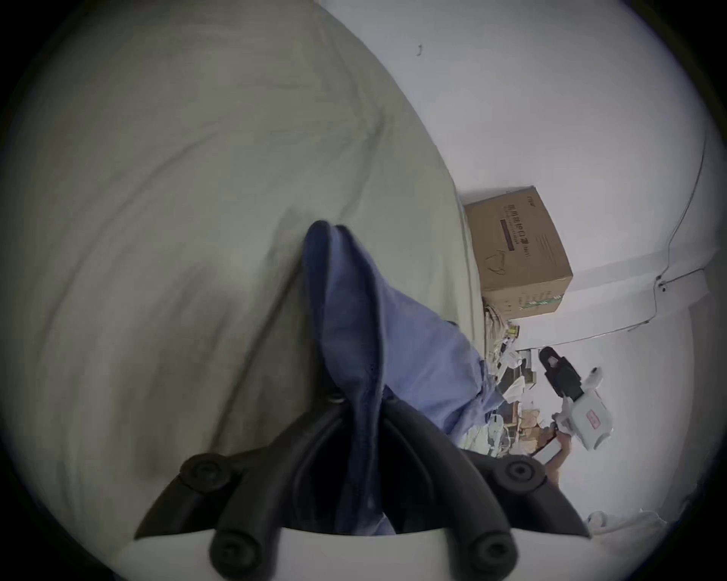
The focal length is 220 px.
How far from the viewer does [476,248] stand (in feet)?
3.436

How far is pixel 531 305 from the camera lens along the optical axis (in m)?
0.992

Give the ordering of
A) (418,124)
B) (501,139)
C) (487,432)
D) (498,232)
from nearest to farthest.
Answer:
(418,124) < (501,139) < (487,432) < (498,232)

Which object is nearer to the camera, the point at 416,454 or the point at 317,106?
the point at 416,454

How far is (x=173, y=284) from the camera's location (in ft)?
0.218

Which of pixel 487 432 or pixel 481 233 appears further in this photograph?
pixel 481 233

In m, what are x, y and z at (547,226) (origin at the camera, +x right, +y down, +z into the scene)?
(0.963, -0.344, 0.823)

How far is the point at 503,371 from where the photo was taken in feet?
3.002

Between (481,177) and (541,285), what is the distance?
653mm

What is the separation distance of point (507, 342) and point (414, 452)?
47.14 inches

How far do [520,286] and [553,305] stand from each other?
435 mm

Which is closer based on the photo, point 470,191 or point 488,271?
point 488,271

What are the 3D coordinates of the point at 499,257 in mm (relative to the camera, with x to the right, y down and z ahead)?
(690, -177, 951)

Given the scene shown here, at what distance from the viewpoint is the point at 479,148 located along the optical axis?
81.0 cm

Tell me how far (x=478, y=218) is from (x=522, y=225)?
265mm

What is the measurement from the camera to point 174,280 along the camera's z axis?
0.067 metres

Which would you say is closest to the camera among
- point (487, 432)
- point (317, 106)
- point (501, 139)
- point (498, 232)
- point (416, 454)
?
point (416, 454)

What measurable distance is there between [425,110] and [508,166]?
1.791 ft

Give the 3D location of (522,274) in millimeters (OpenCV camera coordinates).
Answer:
(759, -84, 850)

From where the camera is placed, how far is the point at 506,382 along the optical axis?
221.5 centimetres

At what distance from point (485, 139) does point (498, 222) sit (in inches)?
18.18

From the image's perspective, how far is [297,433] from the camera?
0.062 meters

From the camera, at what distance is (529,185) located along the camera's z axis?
3.003 feet
